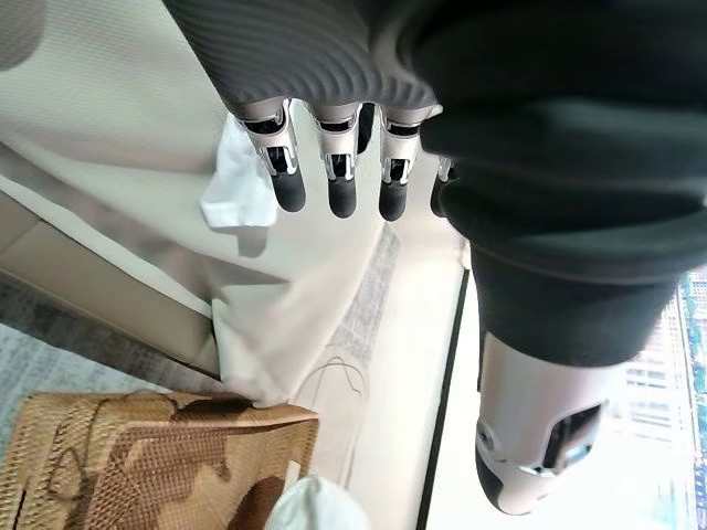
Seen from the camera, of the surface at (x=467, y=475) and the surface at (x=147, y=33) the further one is the surface at (x=467, y=475).
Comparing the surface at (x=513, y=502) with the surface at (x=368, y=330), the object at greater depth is the surface at (x=368, y=330).
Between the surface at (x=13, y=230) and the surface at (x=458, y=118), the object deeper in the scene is the surface at (x=13, y=230).
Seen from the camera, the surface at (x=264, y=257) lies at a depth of 13 inches.
